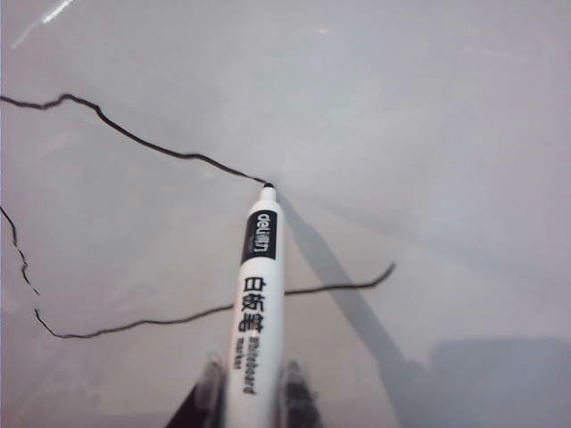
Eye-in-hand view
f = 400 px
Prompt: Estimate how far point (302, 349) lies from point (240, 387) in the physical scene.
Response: Approx. 18.1 cm

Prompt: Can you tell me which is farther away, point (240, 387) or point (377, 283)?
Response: Point (377, 283)

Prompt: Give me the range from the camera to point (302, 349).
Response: Approx. 25.7 cm

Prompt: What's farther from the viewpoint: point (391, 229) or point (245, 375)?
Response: Point (391, 229)

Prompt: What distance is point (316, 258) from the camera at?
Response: Approx. 22.1 cm

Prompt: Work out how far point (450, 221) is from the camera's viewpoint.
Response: Approx. 18.8 cm

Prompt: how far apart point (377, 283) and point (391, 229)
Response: Approx. 3.4 cm

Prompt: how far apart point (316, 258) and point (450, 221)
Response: Approx. 7.1 cm

